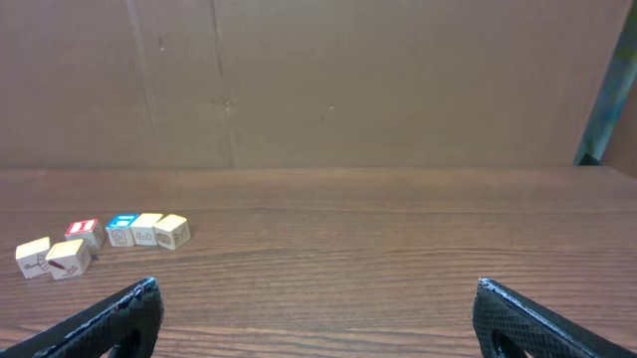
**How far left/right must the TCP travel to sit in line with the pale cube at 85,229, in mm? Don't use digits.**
two hundred ninety-one millimetres to the left

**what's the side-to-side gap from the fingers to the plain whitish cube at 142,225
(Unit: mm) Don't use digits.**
two hundred twenty-two millimetres to the left

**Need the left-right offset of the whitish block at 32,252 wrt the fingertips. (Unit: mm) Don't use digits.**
three hundred twenty-three millimetres to the left

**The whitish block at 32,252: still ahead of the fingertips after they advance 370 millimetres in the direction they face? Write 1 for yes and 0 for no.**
0

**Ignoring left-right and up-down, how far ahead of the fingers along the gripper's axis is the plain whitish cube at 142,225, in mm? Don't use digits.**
two hundred seventy-four millimetres

